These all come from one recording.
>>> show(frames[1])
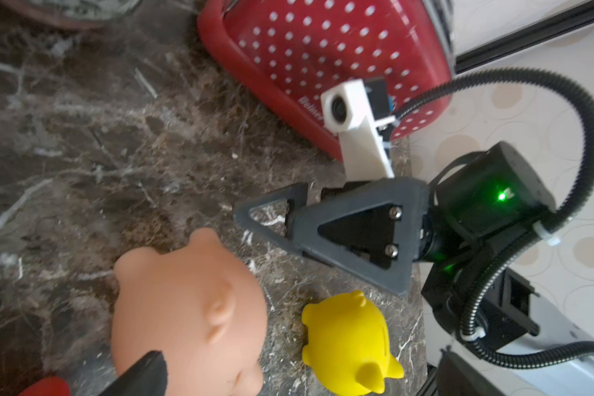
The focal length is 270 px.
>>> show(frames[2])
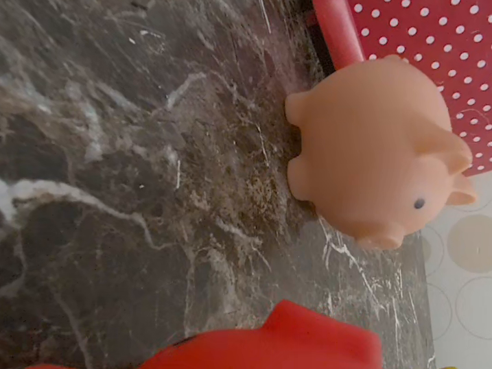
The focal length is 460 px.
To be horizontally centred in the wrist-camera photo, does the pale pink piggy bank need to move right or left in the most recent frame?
left
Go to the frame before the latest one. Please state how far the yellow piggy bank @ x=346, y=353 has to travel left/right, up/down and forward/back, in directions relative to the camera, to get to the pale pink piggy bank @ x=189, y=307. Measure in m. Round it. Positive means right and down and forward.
(-0.12, -0.10, -0.16)
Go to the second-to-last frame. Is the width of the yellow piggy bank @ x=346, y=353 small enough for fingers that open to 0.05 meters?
no
